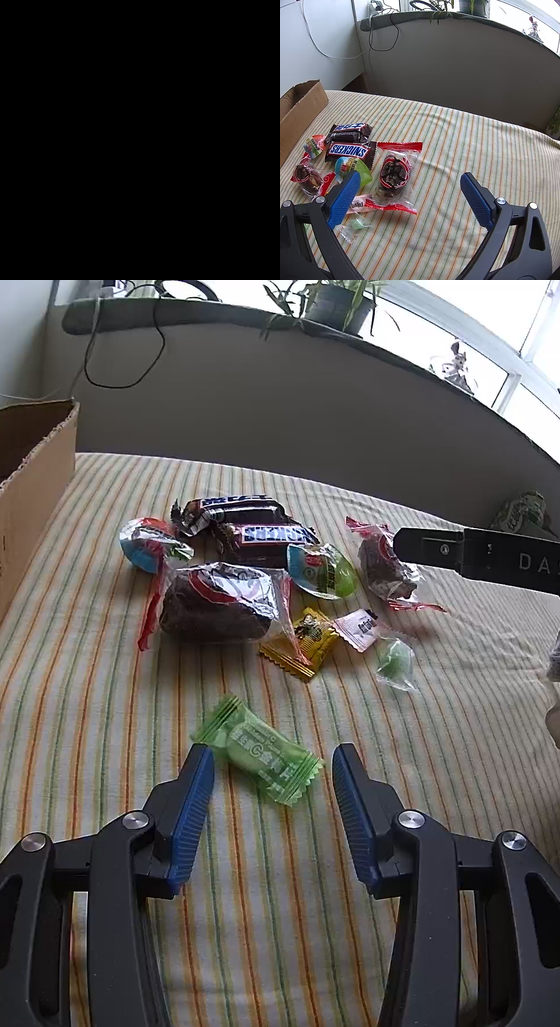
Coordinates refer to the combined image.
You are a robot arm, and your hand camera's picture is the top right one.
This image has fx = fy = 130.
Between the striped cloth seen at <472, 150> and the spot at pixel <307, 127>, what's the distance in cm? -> 32.2
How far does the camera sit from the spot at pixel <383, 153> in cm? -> 18.0
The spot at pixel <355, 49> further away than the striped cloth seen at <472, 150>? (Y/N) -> Y
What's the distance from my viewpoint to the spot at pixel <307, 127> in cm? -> 20.9
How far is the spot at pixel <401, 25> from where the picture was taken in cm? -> 41.3
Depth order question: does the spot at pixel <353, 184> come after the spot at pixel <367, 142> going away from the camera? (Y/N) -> N
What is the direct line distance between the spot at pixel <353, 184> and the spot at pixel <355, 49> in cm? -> 72.7
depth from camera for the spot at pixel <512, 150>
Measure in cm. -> 17.6
